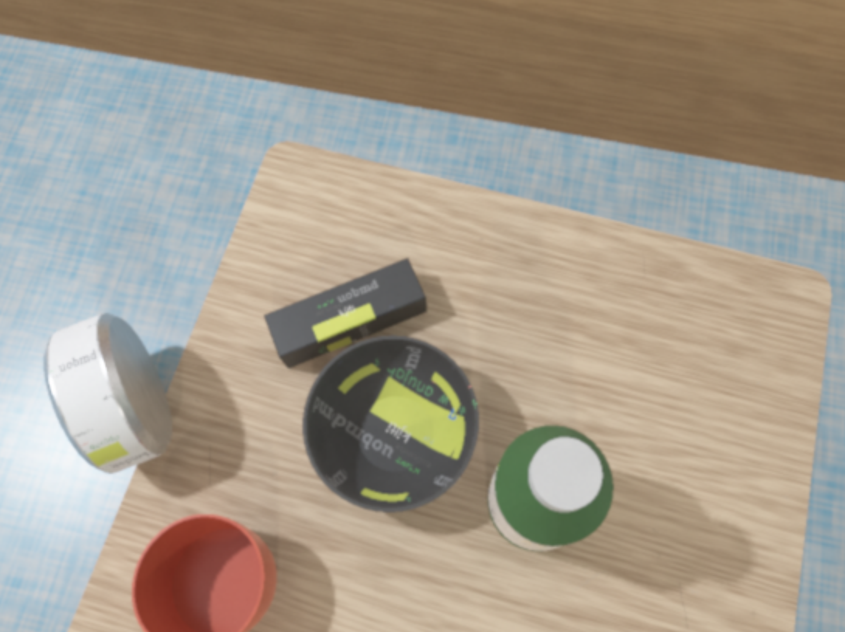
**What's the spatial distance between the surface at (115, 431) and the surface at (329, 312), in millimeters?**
133

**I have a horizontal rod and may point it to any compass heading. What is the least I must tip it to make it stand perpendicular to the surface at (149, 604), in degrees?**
3

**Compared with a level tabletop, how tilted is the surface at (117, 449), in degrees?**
65

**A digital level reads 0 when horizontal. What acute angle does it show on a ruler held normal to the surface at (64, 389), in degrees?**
83

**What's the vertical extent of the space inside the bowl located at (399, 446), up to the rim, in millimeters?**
41

